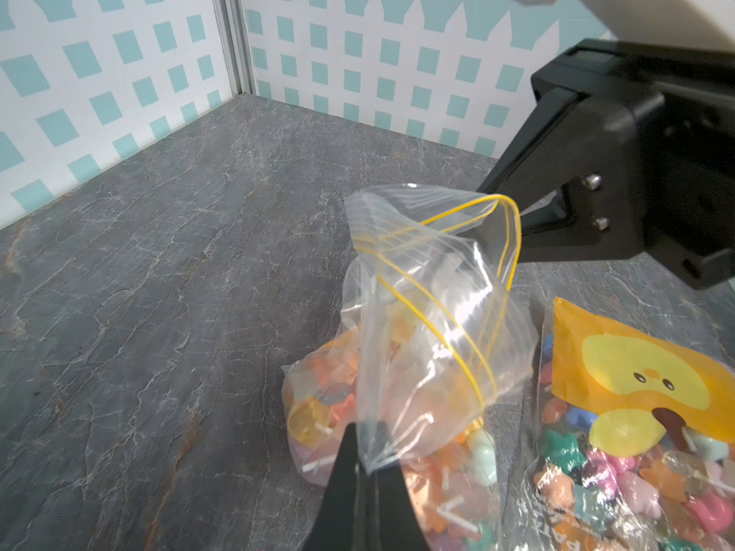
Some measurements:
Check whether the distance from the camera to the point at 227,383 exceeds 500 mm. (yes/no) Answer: No
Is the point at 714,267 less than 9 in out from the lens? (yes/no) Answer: Yes
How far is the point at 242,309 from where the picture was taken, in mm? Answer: Roughly 259 mm
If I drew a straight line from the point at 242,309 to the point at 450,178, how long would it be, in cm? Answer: Roughly 31.2 cm
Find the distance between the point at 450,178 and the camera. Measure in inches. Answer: Roughly 16.6 in
